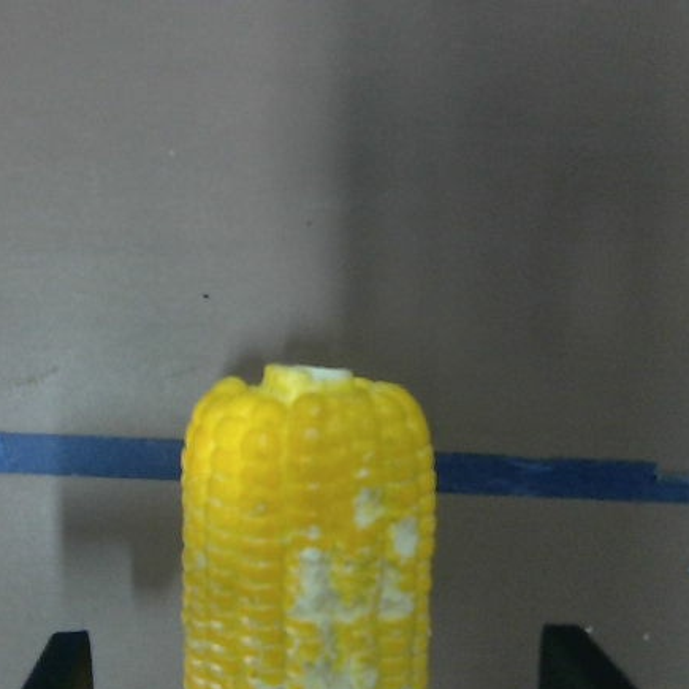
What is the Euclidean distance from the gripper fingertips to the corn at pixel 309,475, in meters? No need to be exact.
~0.05 m
